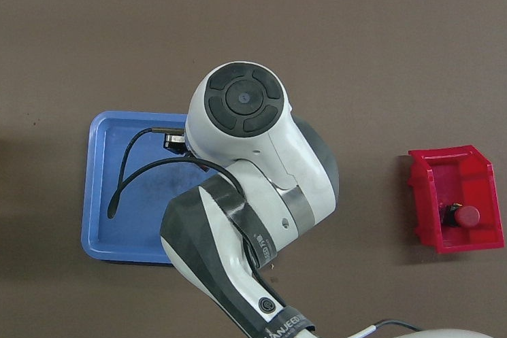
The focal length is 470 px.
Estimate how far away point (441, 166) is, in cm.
84.6
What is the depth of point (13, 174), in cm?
85.3
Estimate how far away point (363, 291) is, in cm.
83.1
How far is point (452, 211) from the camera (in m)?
0.799
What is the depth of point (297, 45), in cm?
88.2
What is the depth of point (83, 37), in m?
0.884
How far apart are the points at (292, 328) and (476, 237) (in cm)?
61.8
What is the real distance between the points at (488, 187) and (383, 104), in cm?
22.4
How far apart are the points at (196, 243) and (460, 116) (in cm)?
69.8
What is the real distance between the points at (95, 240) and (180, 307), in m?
0.192
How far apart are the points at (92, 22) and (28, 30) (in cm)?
12.2
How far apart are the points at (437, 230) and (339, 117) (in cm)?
25.6
